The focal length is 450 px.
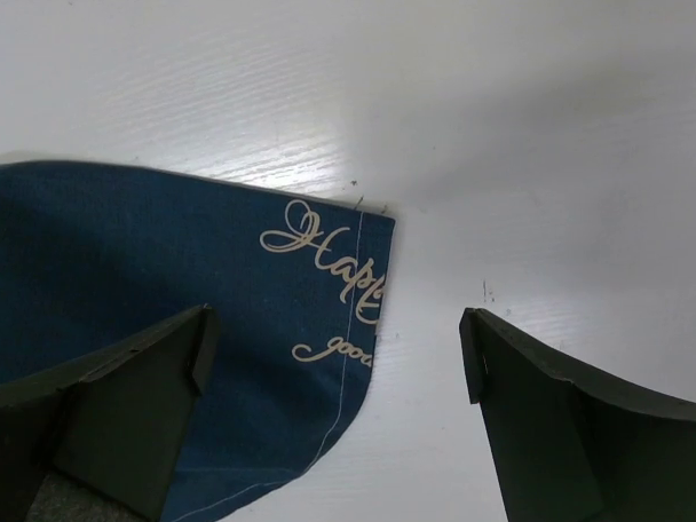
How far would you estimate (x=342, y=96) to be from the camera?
22.9 centimetres

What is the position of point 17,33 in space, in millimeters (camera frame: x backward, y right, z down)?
(-243, -179, -123)

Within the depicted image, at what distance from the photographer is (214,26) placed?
0.748ft

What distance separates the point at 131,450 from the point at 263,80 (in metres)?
0.19

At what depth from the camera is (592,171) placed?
0.731 feet

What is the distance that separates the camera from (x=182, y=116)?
0.24 m

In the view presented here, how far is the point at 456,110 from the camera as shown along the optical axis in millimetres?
224

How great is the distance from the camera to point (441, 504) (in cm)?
29.9

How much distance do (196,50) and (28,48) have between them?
97 mm

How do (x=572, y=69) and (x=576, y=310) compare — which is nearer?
(x=572, y=69)

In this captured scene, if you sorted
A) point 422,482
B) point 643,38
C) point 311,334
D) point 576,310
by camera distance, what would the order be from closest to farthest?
1. point 643,38
2. point 576,310
3. point 311,334
4. point 422,482

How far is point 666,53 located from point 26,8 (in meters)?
0.32

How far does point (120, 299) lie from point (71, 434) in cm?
22.2

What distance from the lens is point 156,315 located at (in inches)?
11.12

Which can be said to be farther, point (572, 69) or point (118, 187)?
point (118, 187)

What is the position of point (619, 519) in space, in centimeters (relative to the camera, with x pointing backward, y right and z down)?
(-6.8, 4.2, 4.0)

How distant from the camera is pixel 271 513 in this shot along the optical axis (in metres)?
0.32

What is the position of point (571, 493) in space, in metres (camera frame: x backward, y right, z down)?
(-0.079, 0.040, 0.041)

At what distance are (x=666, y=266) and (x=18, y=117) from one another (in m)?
0.37

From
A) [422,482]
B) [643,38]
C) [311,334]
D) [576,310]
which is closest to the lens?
[643,38]

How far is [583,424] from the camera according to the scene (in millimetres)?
75

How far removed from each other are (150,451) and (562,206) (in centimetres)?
21.3

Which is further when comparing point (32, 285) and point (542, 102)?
point (32, 285)
